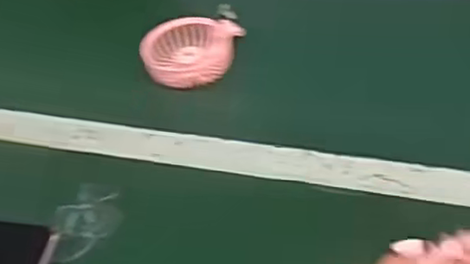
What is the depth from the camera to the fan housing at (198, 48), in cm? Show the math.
Edges: (138, 52), (234, 52)
Real size across the line of sight ≈ 10.6 cm
Size in pixels = 234 - 138 = 96 px
Focal length ≈ 640 px
Distance from the camera = focal length · real size / size in pixels = 640 · 10.6 / 96 = 70.7 cm
